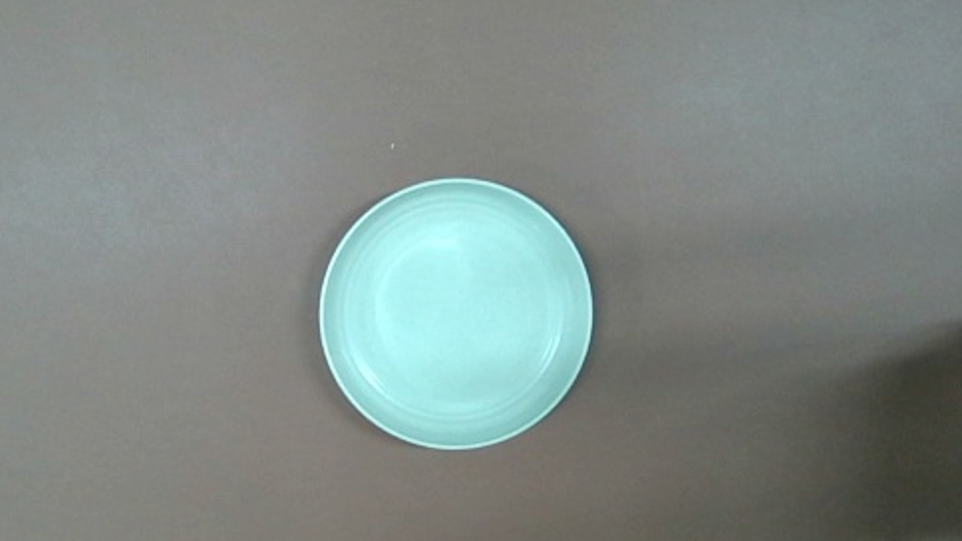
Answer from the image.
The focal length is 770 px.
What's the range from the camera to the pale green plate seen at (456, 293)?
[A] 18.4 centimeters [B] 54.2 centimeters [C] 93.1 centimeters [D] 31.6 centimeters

[B] 54.2 centimeters

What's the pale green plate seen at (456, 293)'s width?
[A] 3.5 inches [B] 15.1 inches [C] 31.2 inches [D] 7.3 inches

[D] 7.3 inches

